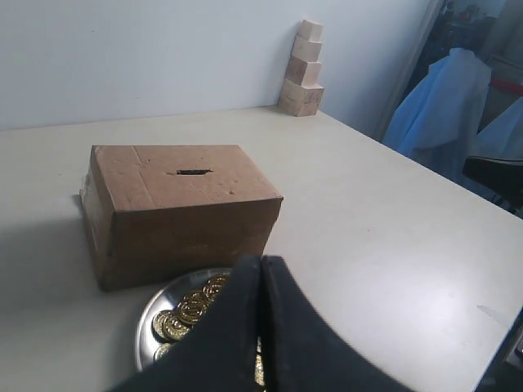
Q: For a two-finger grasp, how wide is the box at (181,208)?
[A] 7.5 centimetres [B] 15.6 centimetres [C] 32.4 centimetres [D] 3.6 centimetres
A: B
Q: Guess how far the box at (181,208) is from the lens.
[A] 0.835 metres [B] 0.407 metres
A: B
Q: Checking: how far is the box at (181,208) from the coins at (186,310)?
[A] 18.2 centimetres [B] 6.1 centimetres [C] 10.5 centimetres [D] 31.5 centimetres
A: C
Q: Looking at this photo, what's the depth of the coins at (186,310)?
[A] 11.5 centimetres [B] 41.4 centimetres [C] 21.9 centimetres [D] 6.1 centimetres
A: B
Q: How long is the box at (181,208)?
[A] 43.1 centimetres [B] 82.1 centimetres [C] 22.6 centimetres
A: C
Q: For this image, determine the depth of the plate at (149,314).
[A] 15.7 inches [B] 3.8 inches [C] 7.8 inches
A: A
